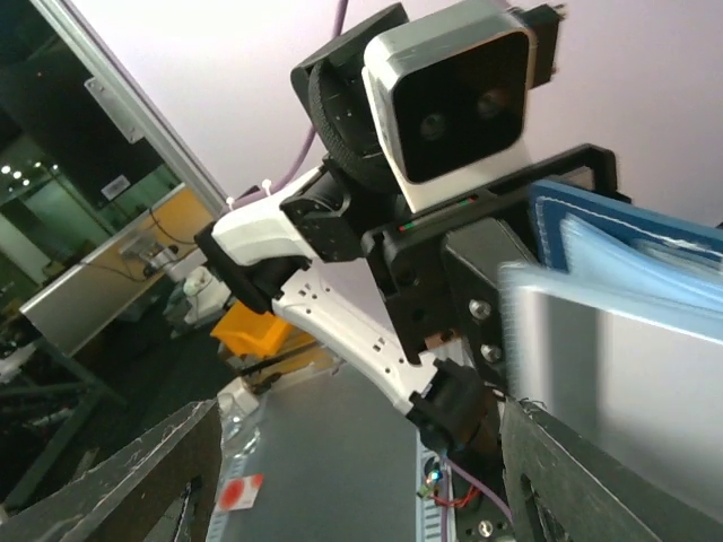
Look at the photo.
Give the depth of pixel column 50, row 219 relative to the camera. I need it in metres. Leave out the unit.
3.490
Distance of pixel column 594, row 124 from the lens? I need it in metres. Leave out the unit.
0.607
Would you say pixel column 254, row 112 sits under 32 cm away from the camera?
no
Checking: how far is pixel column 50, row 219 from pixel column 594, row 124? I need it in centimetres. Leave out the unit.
400.3
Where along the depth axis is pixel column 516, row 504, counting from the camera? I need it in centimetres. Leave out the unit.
8.9
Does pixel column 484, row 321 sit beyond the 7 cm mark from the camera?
yes
